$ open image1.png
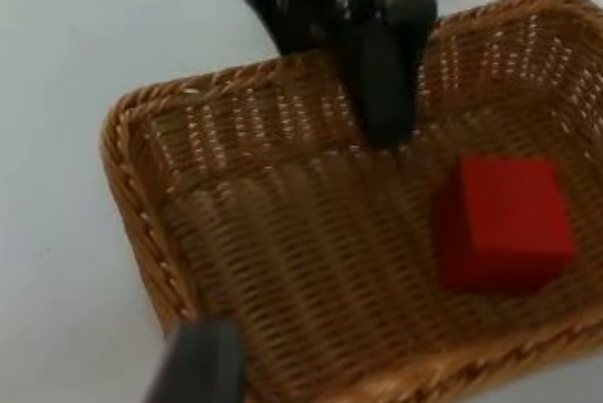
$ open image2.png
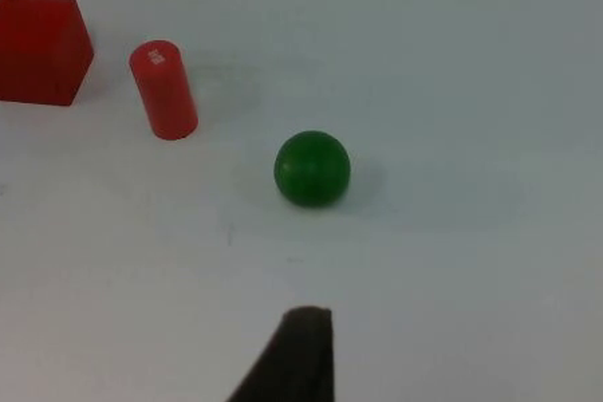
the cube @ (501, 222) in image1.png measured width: 69 millimetres
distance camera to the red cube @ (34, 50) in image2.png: 488 millimetres
